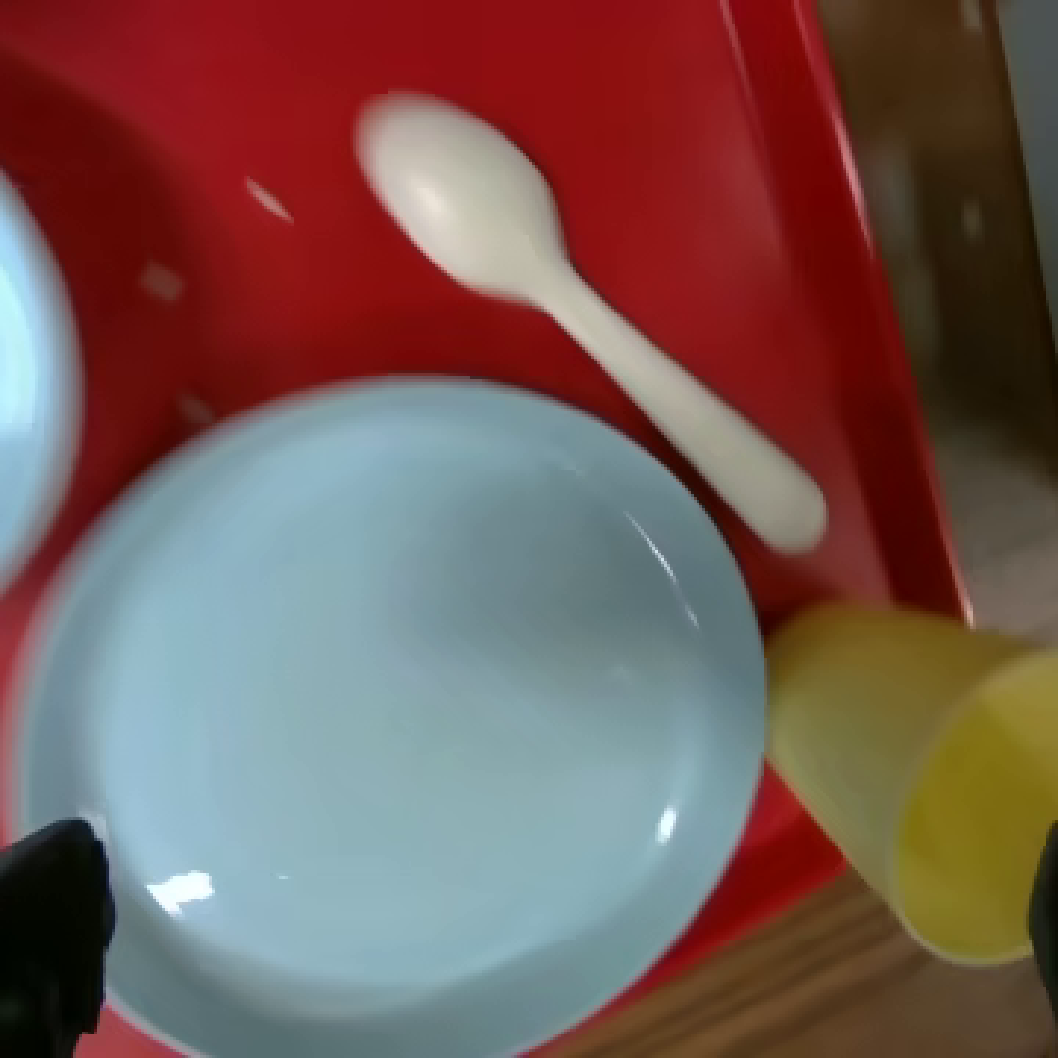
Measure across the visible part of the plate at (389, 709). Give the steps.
Physical size: about 18.5 cm
Edges: (16, 718), (762, 718)
Apparent size = 762 - 16 = 746 px
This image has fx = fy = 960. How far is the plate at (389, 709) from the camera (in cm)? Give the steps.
Depth = focal length * physical size / apparent size = 960 * 18.5 / 746 = 23.8 cm
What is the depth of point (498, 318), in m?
0.237
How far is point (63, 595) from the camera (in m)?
0.217
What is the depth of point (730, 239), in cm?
25.2
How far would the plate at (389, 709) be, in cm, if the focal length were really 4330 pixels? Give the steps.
Depth = focal length * physical size / apparent size = 4330 * 18.5 / 746 = 107.4 cm
